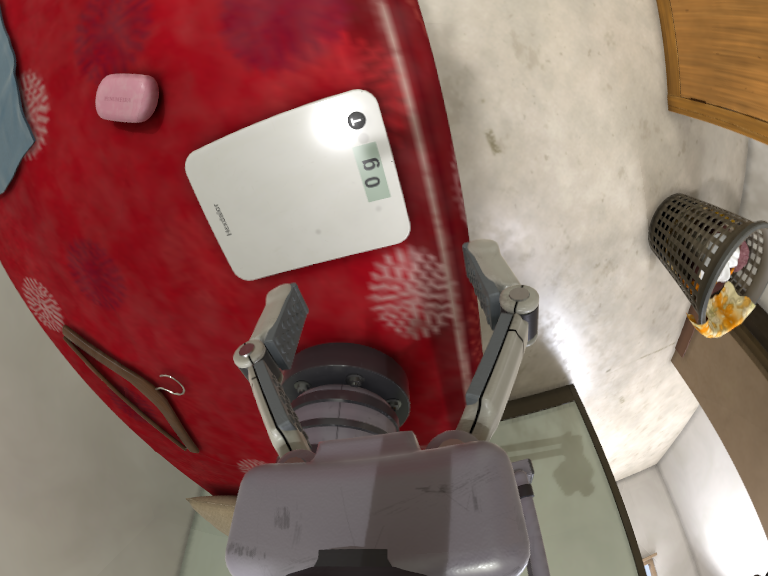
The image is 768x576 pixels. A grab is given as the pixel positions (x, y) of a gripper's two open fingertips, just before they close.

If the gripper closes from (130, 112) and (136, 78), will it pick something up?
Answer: No

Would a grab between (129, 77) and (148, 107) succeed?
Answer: No

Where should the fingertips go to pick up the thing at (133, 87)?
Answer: [[129, 126], [138, 63]]

